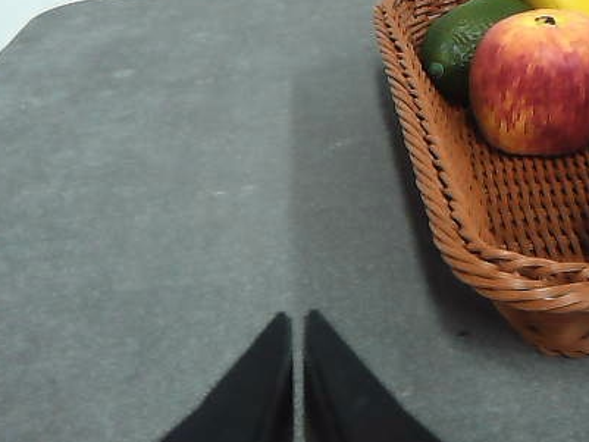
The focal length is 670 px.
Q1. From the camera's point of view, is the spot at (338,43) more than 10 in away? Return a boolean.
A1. True

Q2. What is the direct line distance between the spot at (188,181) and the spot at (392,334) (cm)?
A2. 16.6

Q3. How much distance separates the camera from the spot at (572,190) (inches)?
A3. 12.6

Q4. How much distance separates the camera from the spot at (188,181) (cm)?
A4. 38.6

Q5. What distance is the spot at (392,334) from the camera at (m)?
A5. 0.275

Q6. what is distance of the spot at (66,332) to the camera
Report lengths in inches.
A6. 11.8

